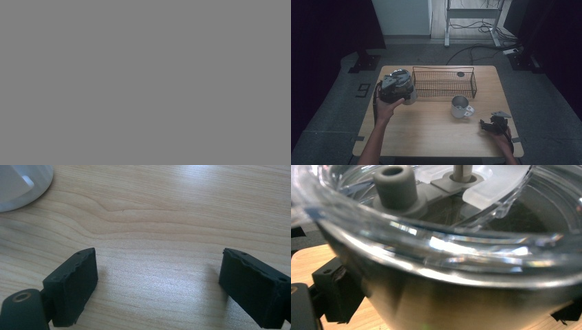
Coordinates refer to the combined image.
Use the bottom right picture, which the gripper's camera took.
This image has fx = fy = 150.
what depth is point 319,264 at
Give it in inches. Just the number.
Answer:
14.8
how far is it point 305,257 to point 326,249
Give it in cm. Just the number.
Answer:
5.0
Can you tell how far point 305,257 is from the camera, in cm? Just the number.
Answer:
39.0
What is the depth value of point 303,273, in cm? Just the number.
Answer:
35.4
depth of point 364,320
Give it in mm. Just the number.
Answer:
282
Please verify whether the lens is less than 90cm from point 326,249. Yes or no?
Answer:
yes
